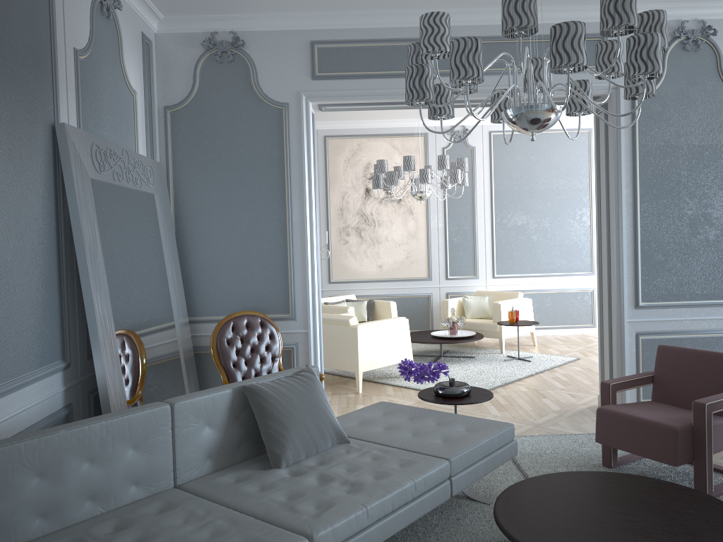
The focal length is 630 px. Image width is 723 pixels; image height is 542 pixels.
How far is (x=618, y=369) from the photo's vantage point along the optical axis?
424cm

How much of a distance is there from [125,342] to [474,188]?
18.4ft

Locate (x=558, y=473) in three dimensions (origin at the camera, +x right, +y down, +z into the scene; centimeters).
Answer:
(84, 91, 266)

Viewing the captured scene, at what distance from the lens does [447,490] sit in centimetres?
247

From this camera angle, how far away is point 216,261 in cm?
417

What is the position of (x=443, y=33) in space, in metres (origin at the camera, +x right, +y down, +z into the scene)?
(0.29, -0.81, 2.24)

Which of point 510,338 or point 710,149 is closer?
point 710,149

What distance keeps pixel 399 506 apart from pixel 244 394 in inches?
30.6

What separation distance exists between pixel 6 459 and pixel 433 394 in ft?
7.11

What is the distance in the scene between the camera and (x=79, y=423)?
6.79ft

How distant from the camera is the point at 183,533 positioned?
192cm

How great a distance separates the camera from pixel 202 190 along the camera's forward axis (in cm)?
415

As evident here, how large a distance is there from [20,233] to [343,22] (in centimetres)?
257

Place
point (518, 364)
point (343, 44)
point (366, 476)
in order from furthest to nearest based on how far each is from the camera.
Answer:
point (518, 364) → point (343, 44) → point (366, 476)

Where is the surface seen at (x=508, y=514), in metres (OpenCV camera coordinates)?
(0.54, 0.93, 2.28)

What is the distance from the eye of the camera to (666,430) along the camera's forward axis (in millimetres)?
2890

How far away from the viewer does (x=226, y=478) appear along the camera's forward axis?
2370 mm

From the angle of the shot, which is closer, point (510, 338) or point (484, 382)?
point (484, 382)

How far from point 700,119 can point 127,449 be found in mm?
4018

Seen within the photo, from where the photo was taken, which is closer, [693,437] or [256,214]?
[693,437]

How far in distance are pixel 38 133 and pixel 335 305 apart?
4.77 metres

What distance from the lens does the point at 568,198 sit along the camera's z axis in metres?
7.84

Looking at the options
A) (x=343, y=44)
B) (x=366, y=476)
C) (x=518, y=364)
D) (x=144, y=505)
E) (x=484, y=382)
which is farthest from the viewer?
(x=518, y=364)
